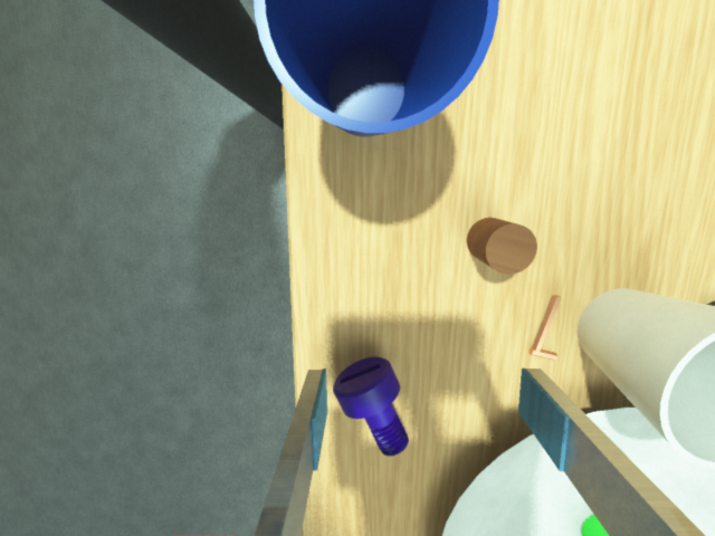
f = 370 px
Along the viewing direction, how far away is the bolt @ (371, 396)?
About 203 millimeters.
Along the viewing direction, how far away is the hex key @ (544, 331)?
About 231 millimeters.
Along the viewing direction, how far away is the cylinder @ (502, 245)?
About 188 millimeters.
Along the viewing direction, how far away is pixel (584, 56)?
About 199 millimeters.
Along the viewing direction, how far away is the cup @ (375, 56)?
About 195 millimeters.
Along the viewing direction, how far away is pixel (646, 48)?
About 198 millimeters.
